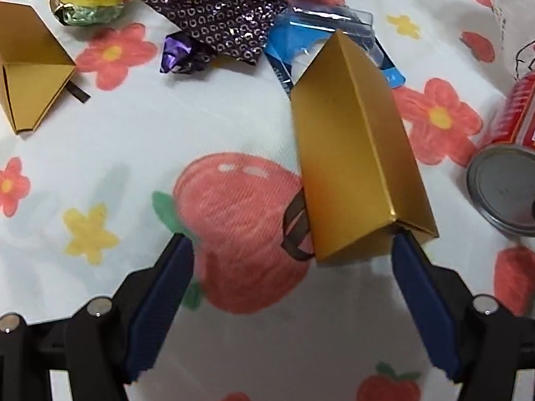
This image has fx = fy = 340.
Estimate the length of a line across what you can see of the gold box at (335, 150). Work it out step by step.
Physical size ≈ 5.1 cm
Endpoints: (299, 162), (404, 129)
Size in the image = √((404 − 299)² + (162 − 129)²) = 110 px
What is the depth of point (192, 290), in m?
0.142
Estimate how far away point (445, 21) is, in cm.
25.1
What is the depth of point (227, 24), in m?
0.185
